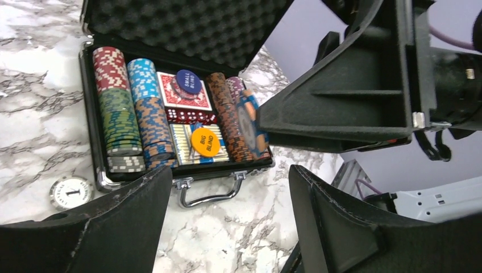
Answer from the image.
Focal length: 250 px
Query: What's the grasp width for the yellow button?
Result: Approx. 4.9 centimeters
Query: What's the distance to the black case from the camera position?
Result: Approx. 42.0 centimeters
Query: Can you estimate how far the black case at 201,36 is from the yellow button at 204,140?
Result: Approx. 18.4 centimeters
